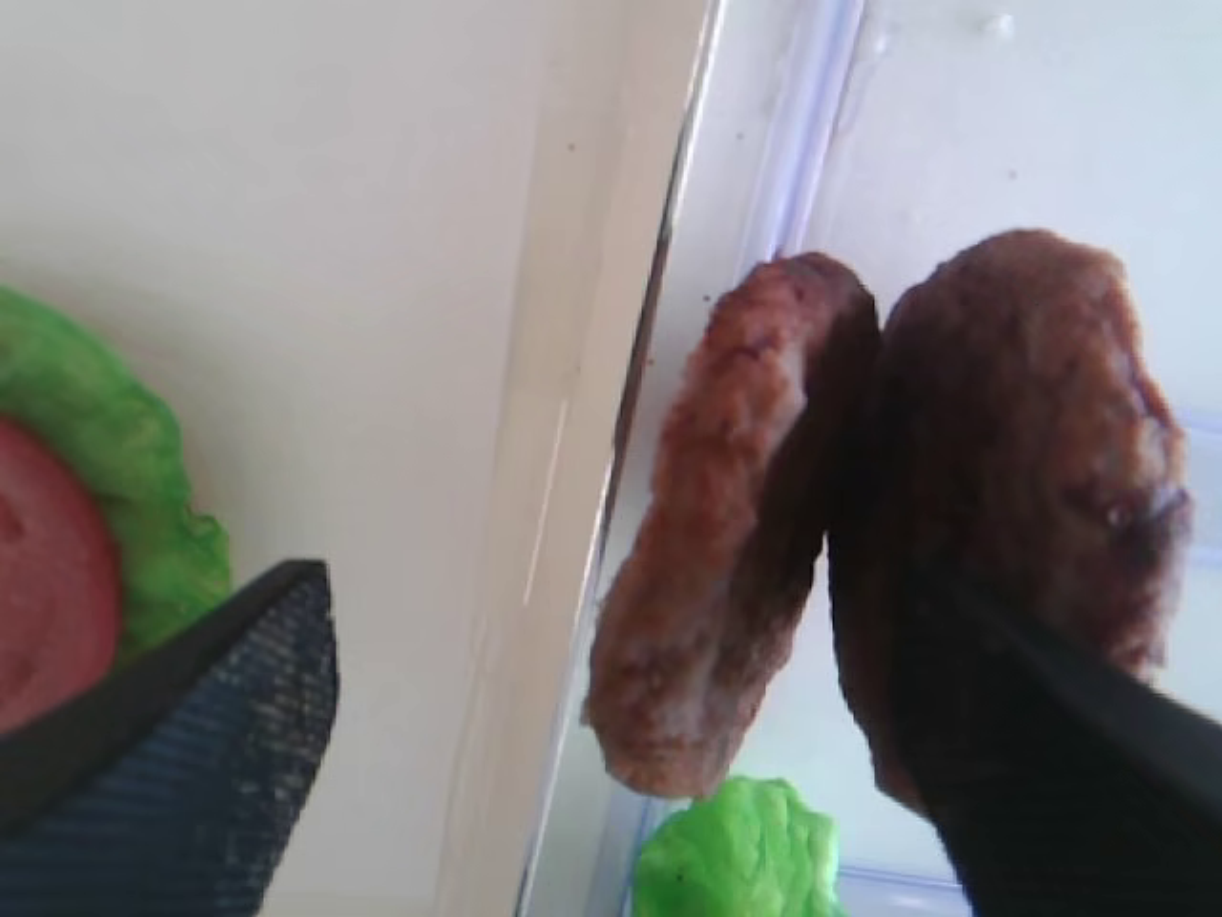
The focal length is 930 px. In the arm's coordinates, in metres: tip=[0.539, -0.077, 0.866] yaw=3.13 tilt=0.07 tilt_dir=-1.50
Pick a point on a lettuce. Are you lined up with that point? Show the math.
Lettuce: pixel (749, 851)
Where the gripper would land: (612, 619)
Offset right in the picture ≈ 0.031 m
Offset up in the picture ≈ -0.089 m
Picture right, in the arm's axes = (cos(yaw), sin(yaw)) = (cos(3.13), sin(3.13)) = (-1.000, 0.012)
Picture up, in the arm's axes = (-sin(yaw), cos(yaw)) = (-0.012, -1.000)
Move = offset right × picture right + offset up × picture up = 0.031 × (-1.000, 0.012) + (-0.089) × (-0.012, -1.000) = (-0.030, 0.089) m
Goal = tip + move = (0.539, -0.077) + (-0.030, 0.089) = (0.509, 0.012) m
Length of the move = √((-0.030)² + 0.089²) = 0.094 m
Lined up (within 0.02 m)? 0.094 ≥ 0.02, so no
